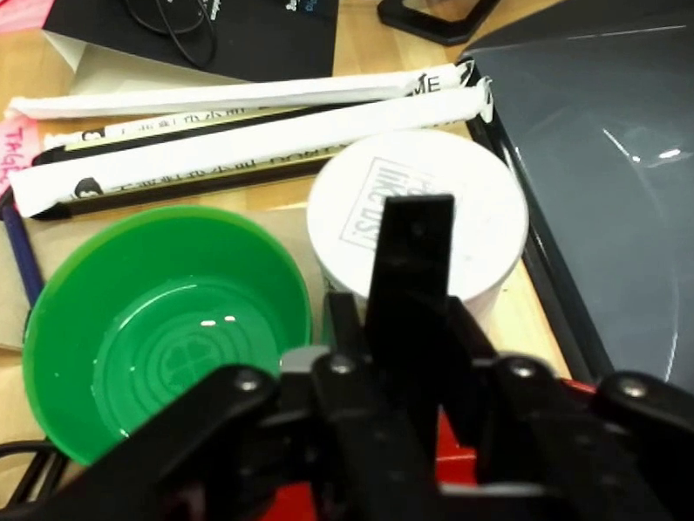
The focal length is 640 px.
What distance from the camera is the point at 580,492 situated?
8.9cm

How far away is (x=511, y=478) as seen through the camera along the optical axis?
113mm

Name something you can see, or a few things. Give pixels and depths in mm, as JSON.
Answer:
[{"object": "white tub", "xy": [482, 216], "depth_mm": 236}]

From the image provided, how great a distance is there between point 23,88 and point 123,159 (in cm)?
13.6

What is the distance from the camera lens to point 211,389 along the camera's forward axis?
11.4 cm

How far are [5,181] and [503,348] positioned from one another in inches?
11.56

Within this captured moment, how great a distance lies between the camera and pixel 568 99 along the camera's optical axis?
364 mm

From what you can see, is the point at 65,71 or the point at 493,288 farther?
the point at 65,71

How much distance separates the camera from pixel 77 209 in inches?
13.41

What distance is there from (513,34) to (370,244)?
0.700ft

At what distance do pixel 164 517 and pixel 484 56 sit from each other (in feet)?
1.161

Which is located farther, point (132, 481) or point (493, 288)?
point (493, 288)

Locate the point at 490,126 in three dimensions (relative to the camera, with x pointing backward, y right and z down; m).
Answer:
(-0.365, 0.078, -0.074)

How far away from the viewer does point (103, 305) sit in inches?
11.33

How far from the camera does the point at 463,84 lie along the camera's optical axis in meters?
0.377

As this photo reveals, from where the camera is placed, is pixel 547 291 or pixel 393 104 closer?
pixel 547 291

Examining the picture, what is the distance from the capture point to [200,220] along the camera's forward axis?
0.932 feet

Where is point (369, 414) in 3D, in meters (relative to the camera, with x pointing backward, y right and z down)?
(-0.103, 0.003, 0.025)
